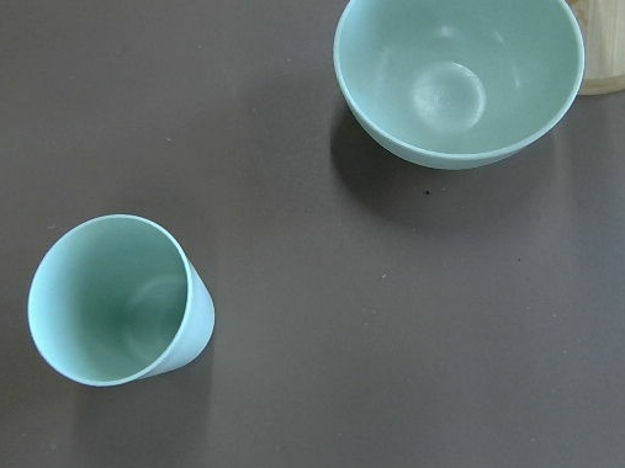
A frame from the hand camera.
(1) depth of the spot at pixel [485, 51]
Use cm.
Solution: Around 35 centimeters
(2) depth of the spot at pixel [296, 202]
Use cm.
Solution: Around 35 centimeters
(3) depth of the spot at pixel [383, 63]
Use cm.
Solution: Around 35 centimeters
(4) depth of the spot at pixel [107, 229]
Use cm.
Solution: Around 28 centimeters
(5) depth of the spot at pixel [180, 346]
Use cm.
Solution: Around 27 centimeters
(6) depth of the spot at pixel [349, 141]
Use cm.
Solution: Around 36 centimeters
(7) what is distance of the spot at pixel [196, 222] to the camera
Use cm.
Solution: Around 35 centimeters
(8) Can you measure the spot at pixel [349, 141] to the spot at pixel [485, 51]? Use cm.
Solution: Around 10 centimeters
